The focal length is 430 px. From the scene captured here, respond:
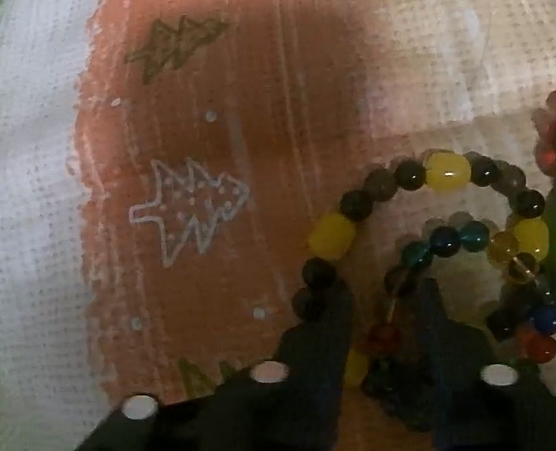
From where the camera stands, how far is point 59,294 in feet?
0.453

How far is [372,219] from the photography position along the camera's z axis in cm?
12.7

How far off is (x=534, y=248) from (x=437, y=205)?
34 millimetres

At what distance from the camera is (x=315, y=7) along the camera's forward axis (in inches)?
5.60

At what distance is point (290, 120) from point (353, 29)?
1.63 inches

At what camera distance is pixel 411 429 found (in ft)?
0.361

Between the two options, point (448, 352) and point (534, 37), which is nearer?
point (448, 352)

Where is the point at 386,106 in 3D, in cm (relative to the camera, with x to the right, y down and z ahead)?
(3.4, -3.9, 13.1)

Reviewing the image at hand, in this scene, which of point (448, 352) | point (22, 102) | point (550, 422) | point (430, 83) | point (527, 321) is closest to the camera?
point (550, 422)

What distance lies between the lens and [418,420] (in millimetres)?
107

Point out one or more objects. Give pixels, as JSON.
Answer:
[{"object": "yellow-and-brown bead bracelet", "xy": [449, 171]}, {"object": "smaller multicoloured bead bracelet", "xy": [449, 240]}]

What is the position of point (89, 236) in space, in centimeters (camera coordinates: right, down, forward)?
(-6.7, 0.5, 14.0)

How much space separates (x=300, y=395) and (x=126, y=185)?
0.320 feet

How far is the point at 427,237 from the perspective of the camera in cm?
12.2

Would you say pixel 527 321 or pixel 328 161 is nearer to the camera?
pixel 527 321

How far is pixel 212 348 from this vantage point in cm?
12.6

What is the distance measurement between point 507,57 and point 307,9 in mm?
75

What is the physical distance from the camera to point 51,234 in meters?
0.142
